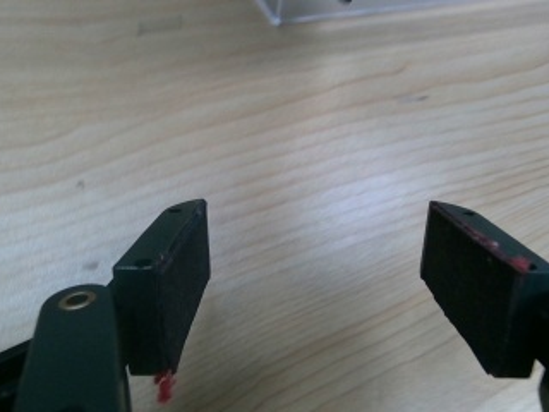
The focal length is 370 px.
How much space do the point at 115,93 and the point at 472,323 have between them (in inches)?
6.06

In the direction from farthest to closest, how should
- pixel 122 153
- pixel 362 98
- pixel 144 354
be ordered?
1. pixel 362 98
2. pixel 122 153
3. pixel 144 354

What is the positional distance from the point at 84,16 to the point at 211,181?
0.094 metres

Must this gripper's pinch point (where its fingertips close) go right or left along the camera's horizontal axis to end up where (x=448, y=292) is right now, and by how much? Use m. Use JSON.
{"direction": "right", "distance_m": 0.031}

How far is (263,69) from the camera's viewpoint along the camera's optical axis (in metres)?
0.184

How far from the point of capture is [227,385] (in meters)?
0.132

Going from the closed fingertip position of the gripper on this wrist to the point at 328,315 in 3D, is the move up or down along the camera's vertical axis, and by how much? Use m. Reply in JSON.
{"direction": "down", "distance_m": 0.037}

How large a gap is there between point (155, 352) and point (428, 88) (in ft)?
0.679

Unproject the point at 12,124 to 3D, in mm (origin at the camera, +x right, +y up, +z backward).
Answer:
(-99, 31, -141)

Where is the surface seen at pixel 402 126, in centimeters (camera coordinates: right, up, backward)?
(6.9, 4.3, -19.8)

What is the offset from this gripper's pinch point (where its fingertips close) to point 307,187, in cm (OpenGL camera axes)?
(0.3, 1.6, -5.5)

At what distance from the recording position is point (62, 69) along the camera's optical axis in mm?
155

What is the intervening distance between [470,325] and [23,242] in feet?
0.451

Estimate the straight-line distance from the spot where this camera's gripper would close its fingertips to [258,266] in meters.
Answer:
0.045

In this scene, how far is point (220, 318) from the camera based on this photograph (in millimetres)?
140

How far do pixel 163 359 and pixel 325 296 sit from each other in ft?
0.301

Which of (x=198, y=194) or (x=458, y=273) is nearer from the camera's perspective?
(x=458, y=273)

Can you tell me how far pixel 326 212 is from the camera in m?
0.167

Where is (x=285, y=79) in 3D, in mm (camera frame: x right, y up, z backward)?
(6, 63, -186)

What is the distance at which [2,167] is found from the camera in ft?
0.442

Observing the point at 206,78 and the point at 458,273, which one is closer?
the point at 458,273

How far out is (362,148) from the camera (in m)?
0.185

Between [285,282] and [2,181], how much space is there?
0.362 feet

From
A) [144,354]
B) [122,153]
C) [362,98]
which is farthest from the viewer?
[362,98]

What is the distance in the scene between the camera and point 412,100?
208 mm

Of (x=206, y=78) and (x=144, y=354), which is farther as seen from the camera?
(x=206, y=78)

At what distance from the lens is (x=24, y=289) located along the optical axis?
0.397 feet
